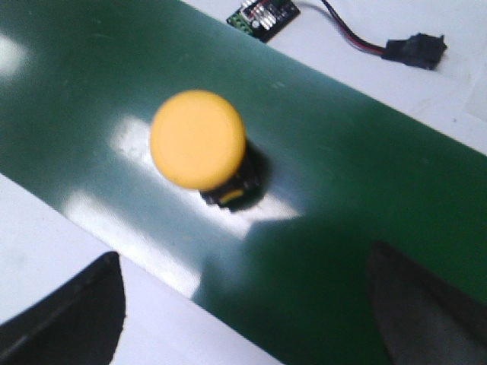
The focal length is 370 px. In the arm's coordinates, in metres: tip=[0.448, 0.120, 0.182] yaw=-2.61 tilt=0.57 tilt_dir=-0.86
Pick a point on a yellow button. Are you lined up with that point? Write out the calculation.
Yellow button: pixel (198, 131)
Spot straight below the gripper: (268, 264)
Error right in the image: about -0.019 m
Error up in the image: about 0.051 m
Image right, in the arm's axes = (cos(yaw), sin(yaw)) = (cos(-2.61), sin(-2.61)) = (-0.862, -0.507)
Image up, in the arm's axes = (-sin(yaw), cos(yaw)) = (0.507, -0.862)
Move = error right * image right + error up * image up = -0.019 * (-0.862, -0.507) + 0.051 * (0.507, -0.862) = (0.042, -0.034) m
Goal = tip + move = (0.448, 0.120) + (0.042, -0.034) = (0.490, 0.086) m
Distance to move = sqrt(0.042^2 + (-0.034)^2) = 0.054 m
Lined up (within 0.02 m)? 0.054 >= 0.02, so no
